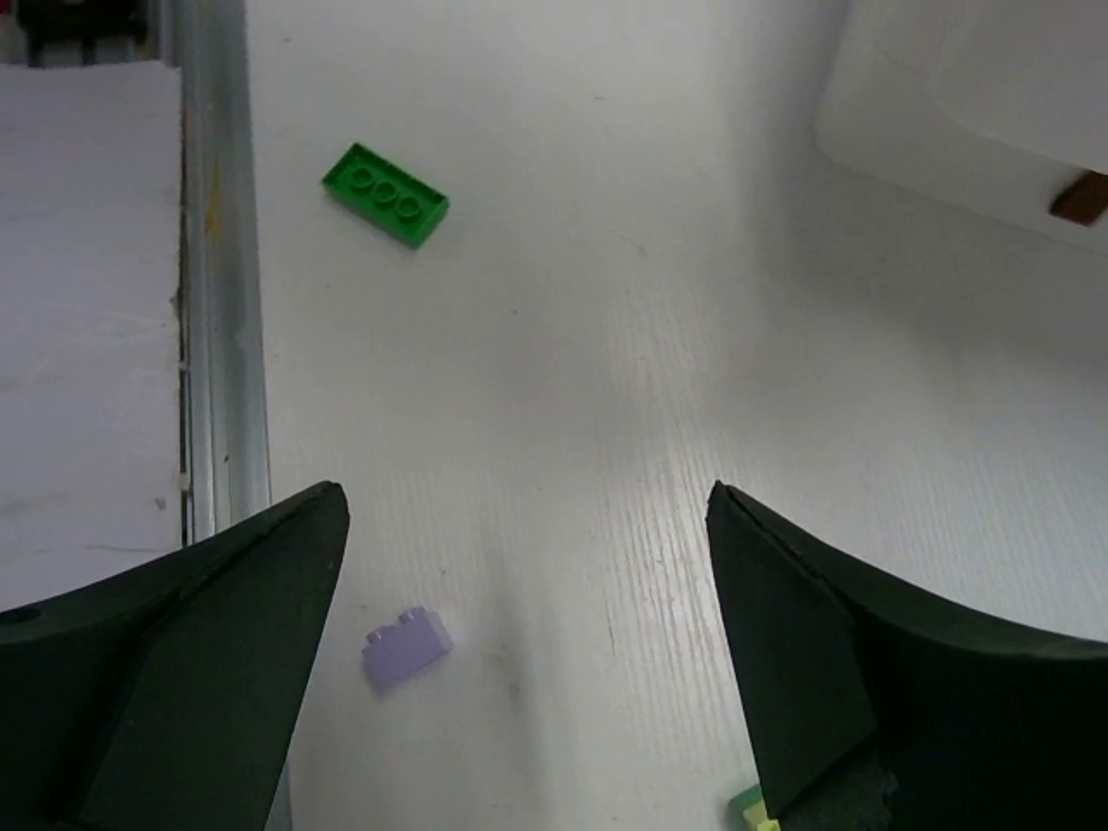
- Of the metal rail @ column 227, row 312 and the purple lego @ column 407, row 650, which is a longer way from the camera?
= metal rail
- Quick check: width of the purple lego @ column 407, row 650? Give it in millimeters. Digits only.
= 24
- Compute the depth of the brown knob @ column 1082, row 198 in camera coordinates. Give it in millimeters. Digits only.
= 343
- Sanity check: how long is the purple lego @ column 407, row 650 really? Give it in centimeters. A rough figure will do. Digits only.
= 4
